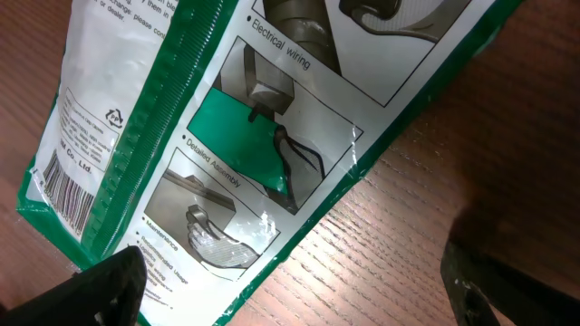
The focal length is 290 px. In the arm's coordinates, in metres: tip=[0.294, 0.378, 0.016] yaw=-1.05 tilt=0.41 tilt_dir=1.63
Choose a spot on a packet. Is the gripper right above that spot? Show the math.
Packet: pixel (232, 110)
Where the gripper would land: (306, 240)
Offset right in the image ≈ -0.027 m
Offset up in the image ≈ 0.049 m
Image right, in the arm's axes = (cos(yaw), sin(yaw)) = (cos(-1.05), sin(-1.05)) = (0.498, -0.867)
Image up, in the arm's axes = (-sin(yaw), cos(yaw)) = (0.867, 0.498)
Move = offset right × image right + offset up × image up = -0.027 × (0.498, -0.867) + 0.049 × (0.867, 0.498) = (0.029, 0.048) m
Target = tip + move = (0.294, 0.378) + (0.029, 0.048) = (0.323, 0.426) m
Length of the move = √(0.029² + 0.048²) = 0.056 m
Lined up (within 0.02 m)? 0.056 ≥ 0.02, so no
